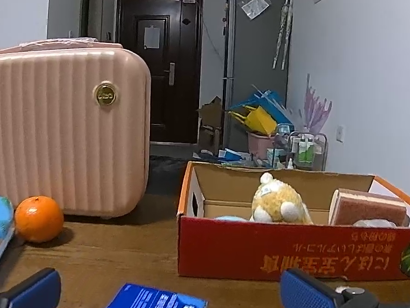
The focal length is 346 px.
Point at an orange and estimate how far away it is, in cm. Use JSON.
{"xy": [39, 219], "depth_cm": 39.1}
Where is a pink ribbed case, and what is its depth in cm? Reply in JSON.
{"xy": [49, 127], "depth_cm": 42.9}
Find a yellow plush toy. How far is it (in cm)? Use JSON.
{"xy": [277, 201], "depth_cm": 33.7}
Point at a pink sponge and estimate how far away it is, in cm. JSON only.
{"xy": [370, 208], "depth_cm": 38.6}
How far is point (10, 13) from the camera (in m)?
2.297
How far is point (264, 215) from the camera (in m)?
0.340
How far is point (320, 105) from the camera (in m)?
2.047
